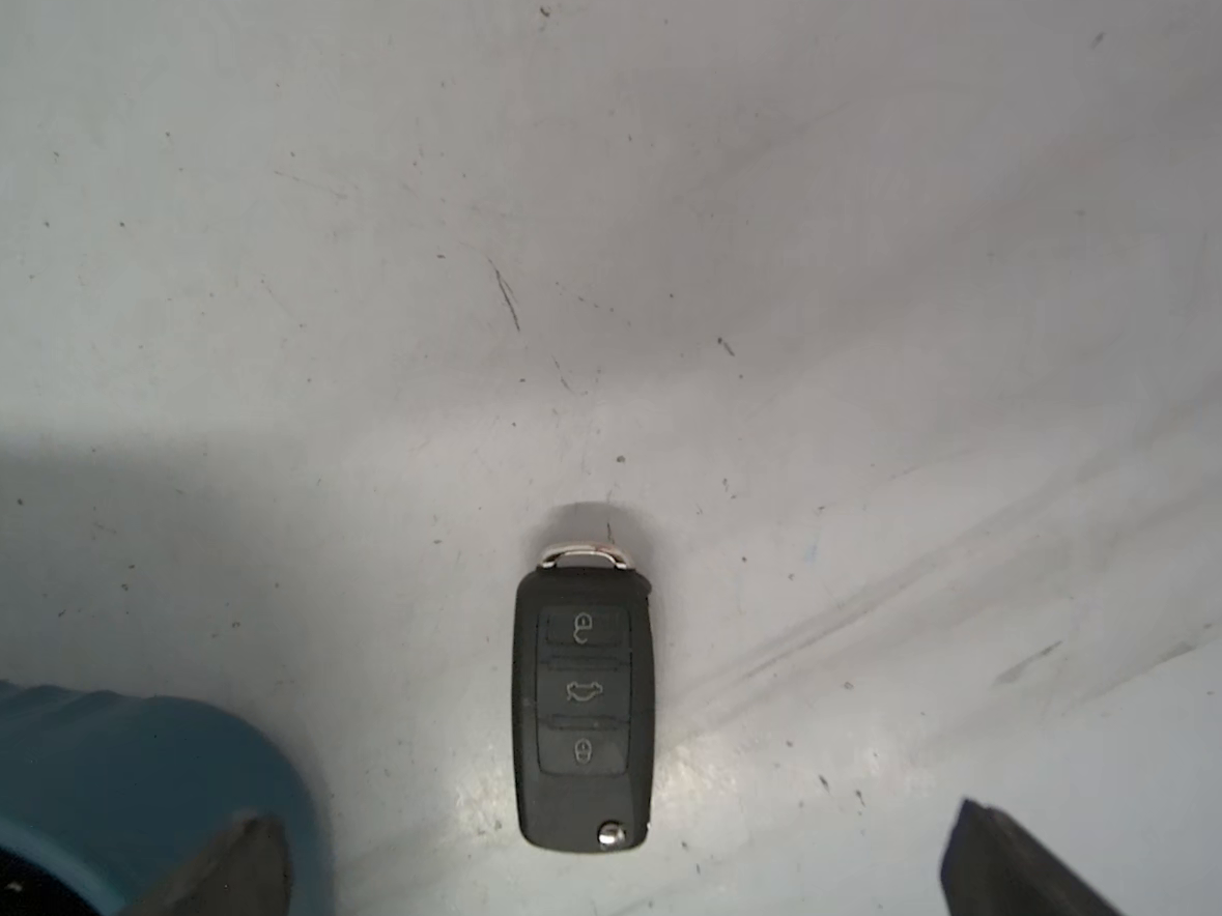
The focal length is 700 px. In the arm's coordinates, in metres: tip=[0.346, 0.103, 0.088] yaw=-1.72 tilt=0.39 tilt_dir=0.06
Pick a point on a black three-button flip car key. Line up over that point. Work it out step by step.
Black three-button flip car key: at (584, 714)
Going straight down, the gripper lands at: (644, 677)
Gap right in the picture: about -0.013 m
Gap up in the picture: about -0.008 m
Picture right, in the arm's axes = (cos(yaw), sin(yaw)) = (cos(-1.72), sin(-1.72)) = (-0.149, -0.989)
Picture up, in the arm's axes = (-sin(yaw), cos(yaw)) = (0.989, -0.149)
Move = gap right * picture right + gap up * picture up = -0.013 * (-0.149, -0.989) + (-0.008) * (0.989, -0.149) = (-0.006, 0.014) m
New position = tip + move = (0.346, 0.103) + (-0.006, 0.014) = (0.340, 0.117) m
Distance to move = sqrt((-0.006)^2 + 0.014^2) = 0.015 m
Already lined up (within 0.02 m)? 0.015 < 0.02, so yes
